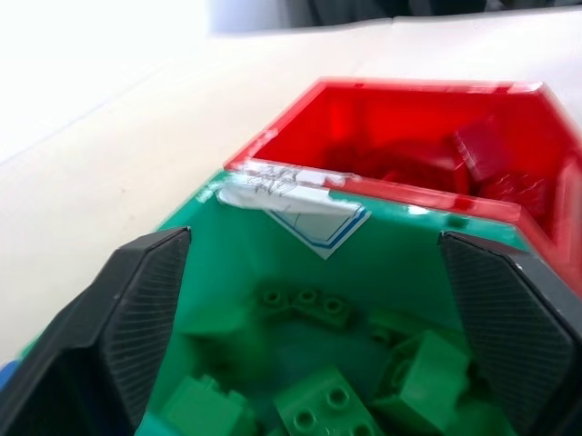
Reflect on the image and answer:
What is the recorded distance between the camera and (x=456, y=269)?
93mm

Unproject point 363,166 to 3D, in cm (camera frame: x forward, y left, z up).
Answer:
(23.8, -4.8, 3.5)

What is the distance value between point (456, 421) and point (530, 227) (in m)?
0.077

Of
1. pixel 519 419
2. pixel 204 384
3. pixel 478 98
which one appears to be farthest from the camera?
pixel 478 98

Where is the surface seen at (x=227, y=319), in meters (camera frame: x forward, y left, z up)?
(0.169, 0.030, -0.047)

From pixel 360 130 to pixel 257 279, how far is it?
5.20 inches

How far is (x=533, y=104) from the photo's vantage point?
0.198 metres

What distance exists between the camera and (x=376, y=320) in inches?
6.88

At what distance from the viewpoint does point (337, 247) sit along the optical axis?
0.562 feet

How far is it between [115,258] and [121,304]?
0.015 meters

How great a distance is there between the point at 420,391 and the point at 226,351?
8.6 centimetres

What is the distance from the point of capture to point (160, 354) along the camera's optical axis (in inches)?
3.04

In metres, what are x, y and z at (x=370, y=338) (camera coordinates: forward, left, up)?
(0.177, -0.039, -0.059)

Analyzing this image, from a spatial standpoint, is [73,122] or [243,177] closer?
[243,177]

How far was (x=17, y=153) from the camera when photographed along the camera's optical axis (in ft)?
1.506

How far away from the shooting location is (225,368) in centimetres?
17.4

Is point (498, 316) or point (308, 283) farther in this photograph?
point (308, 283)

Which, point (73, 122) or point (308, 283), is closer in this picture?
point (308, 283)

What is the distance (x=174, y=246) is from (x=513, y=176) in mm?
185

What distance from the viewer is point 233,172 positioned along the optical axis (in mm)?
184

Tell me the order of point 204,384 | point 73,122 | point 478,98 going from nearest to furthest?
point 204,384 < point 478,98 < point 73,122

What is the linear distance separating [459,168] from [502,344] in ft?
0.499

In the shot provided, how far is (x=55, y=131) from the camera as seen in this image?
49.0 cm
